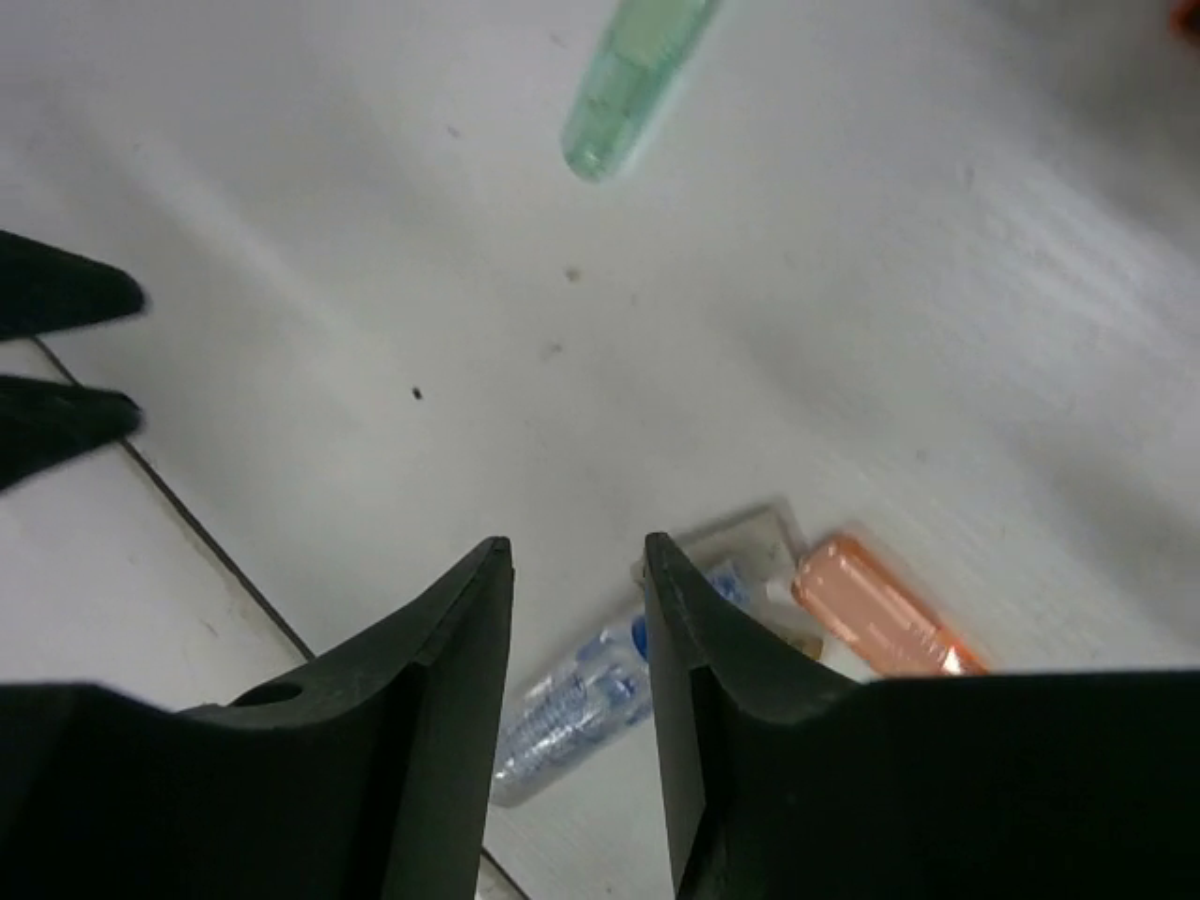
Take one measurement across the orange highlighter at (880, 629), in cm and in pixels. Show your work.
True size ≈ 2.6 cm
Endpoints: (859, 655), (913, 593)
Apparent size = √((913 − 859)² + (655 − 593)²) = 82 px
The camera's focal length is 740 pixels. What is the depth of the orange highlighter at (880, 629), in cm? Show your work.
Depth = focal length × true size ÷ apparent size = 740 × 2.6 ÷ 82 = 23.5 cm
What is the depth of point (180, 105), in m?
0.311
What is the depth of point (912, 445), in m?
0.228
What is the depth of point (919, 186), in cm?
21.6
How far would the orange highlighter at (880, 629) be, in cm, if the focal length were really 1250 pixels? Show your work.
Depth = focal length × true size ÷ apparent size = 1250 × 2.6 ÷ 82 = 39.6 cm
